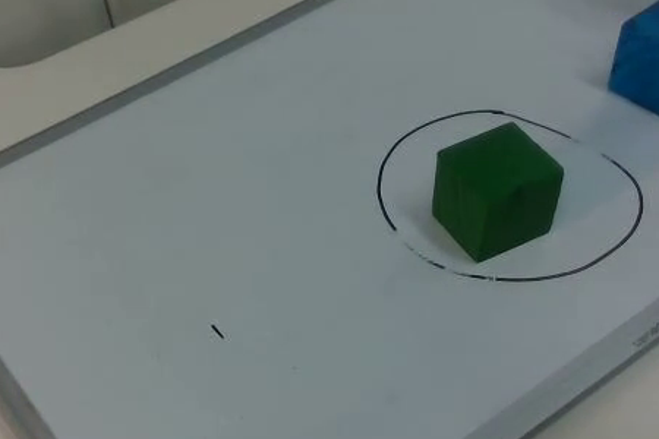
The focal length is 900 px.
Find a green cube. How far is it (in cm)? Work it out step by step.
Pixel: (498, 183)
Opposite edges: (436, 216), (558, 164)
Size in the image = sqrt((558 - 436)^2 + (216 - 164)^2) = 133 px
Physical size ≈ 7.3 cm
Depth = focal length * physical size / size in the image = 900 * 7.3 / 133 = 49.4 cm
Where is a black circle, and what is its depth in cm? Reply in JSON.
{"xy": [567, 274], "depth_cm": 50.4}
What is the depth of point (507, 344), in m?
0.478
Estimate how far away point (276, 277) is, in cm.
52.8
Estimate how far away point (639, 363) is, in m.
0.464
